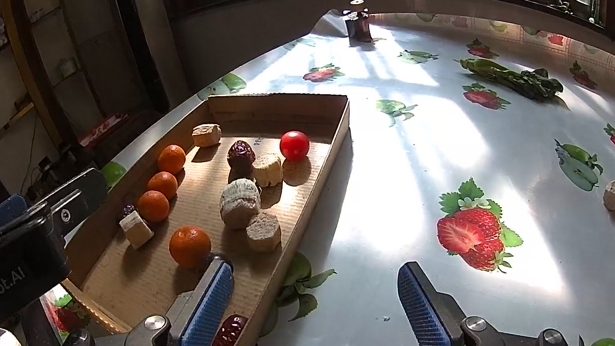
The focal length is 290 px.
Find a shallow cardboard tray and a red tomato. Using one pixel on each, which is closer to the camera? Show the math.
Shallow cardboard tray: pixel (124, 285), depth ≈ 19.9 cm
Red tomato: pixel (293, 145), depth ≈ 27.2 cm
Compare the depths: 19.9 < 27.2
Closer: shallow cardboard tray
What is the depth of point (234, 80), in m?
0.46
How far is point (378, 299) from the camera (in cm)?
17.4
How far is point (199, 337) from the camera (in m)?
0.08
